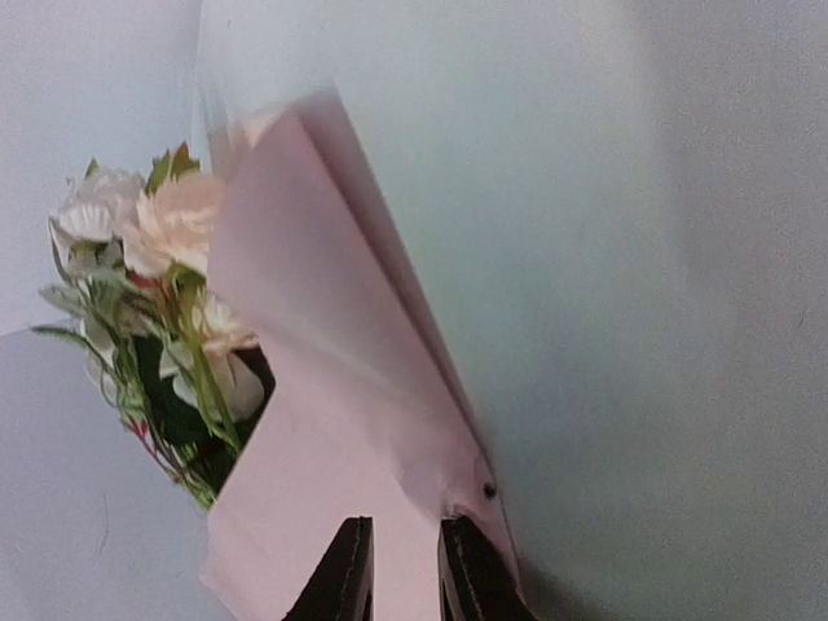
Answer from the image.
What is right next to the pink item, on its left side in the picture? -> A bunch of flowers
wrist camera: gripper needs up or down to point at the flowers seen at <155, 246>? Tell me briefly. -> Go up.
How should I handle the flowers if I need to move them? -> Hold them gently by the stems so the petals don't get crushed.
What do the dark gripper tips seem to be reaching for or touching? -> The pink item
